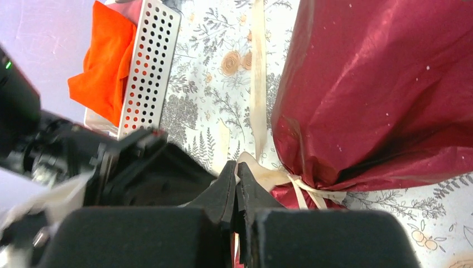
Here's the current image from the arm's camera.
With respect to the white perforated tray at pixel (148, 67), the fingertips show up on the right side of the frame.
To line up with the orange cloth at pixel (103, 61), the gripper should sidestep left.
